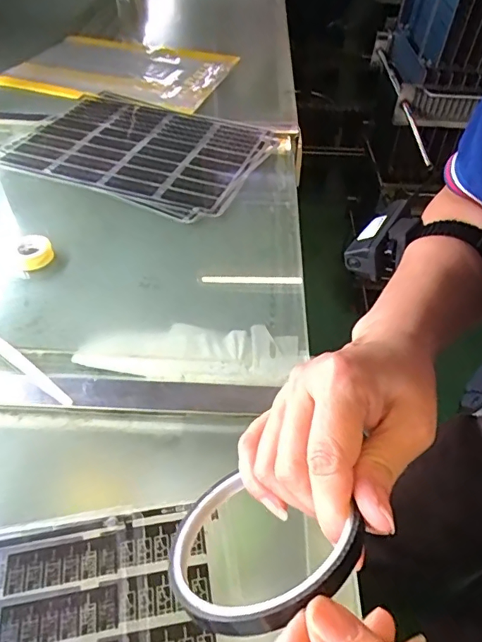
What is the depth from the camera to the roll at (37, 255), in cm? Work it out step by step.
Edge pixels: (14, 253), (55, 253)
Physical size parallel to the image plane ≈ 4.3 cm
Apparent size = 55 - 14 = 41 px
Focal length ≈ 470 px
Distance = focal length × physical size / apparent size = 470 × 4.3 / 41 = 49.3 cm
